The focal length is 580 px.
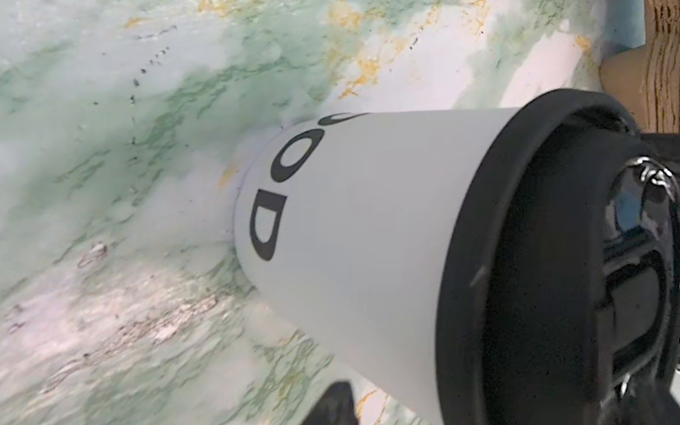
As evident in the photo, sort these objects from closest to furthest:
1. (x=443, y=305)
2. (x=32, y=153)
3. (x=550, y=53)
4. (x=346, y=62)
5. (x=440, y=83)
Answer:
(x=443, y=305) < (x=32, y=153) < (x=346, y=62) < (x=440, y=83) < (x=550, y=53)

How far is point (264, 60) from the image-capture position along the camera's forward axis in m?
0.197

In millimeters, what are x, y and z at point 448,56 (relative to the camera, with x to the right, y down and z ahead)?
(48, -65, 249)

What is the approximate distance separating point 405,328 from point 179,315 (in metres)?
0.096

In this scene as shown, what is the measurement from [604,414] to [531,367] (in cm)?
1.8

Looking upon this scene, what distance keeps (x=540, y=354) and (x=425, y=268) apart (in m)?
0.026

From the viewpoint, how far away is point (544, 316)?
10.5 cm

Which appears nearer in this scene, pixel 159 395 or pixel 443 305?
pixel 443 305

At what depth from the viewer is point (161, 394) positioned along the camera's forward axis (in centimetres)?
20.1

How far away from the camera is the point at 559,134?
118 mm

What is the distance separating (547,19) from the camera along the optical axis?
291 mm

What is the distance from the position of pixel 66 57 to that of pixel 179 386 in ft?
0.312

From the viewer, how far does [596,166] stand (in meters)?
0.108

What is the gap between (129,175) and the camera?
0.594 ft

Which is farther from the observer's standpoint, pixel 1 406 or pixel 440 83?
pixel 440 83

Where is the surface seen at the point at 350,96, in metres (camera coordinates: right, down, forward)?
(0.005, -0.042, 0.220)

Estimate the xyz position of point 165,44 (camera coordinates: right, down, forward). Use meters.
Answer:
(-0.048, -0.046, 0.178)

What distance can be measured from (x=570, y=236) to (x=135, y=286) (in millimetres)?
129

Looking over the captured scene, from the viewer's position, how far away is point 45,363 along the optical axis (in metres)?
0.181

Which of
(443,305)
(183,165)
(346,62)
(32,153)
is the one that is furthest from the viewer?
(346,62)

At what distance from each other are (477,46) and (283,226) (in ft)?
0.460

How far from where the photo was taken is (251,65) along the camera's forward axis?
0.640ft

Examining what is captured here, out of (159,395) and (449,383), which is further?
(159,395)
